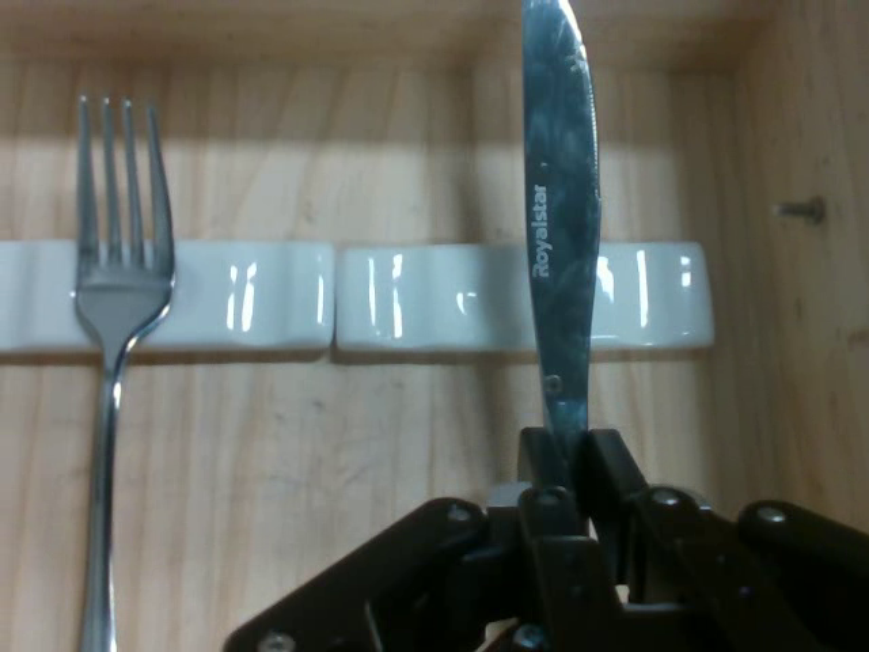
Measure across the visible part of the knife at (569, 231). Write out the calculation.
Physical span ≈ 1.6 cm
Endpoints: (527, 233), (599, 231)
Span in pixels = √((599 - 527)² + (233 - 231)²) = 72 px
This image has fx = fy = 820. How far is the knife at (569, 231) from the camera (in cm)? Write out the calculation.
Distance from the camera = focal length · physical span / span in pixels = 820 · 1.6 / 72 = 18.2 cm
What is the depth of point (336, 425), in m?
0.245
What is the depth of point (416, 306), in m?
0.245
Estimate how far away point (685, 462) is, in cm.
24.7
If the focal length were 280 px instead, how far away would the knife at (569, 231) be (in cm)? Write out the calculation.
Distance from the camera = focal length · physical span / span in pixels = 280 · 1.6 / 72 = 6.2 cm
